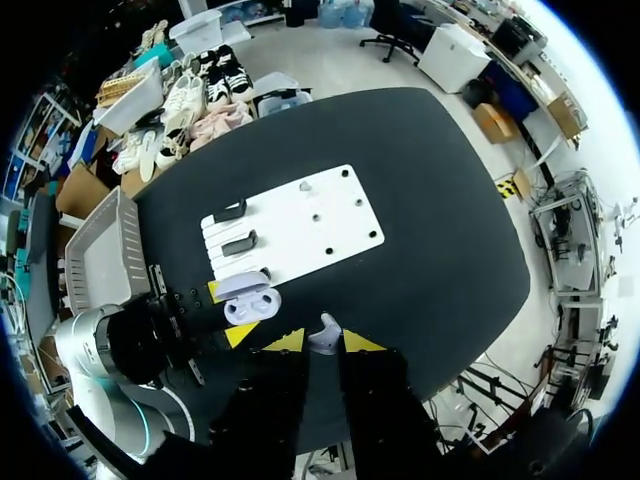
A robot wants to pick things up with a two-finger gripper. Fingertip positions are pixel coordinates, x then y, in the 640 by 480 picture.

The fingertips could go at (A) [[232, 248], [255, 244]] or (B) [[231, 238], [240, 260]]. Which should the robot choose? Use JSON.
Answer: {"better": "B", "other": "too_narrow"}

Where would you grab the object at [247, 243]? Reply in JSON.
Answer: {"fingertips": [[239, 235], [247, 258]]}

